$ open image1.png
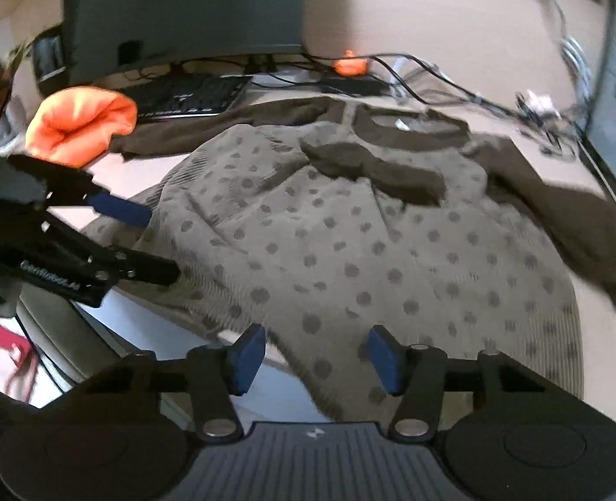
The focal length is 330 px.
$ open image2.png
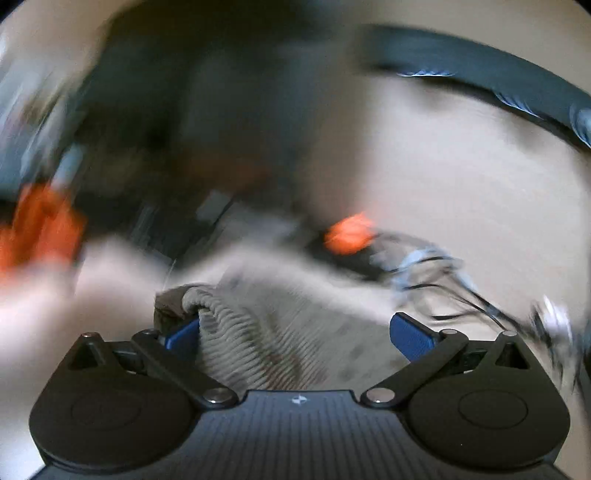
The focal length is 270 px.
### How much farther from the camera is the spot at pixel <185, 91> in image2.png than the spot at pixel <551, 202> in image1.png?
12.0 centimeters

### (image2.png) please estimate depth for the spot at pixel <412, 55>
28.3 centimeters

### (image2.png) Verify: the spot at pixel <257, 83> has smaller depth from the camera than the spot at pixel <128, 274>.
No

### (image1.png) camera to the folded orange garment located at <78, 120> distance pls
37.9 centimeters

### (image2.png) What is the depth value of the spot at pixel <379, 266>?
37.4 centimeters

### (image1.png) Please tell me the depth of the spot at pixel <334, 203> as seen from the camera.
27.1 centimeters

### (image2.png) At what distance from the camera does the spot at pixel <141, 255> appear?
28.6 centimeters

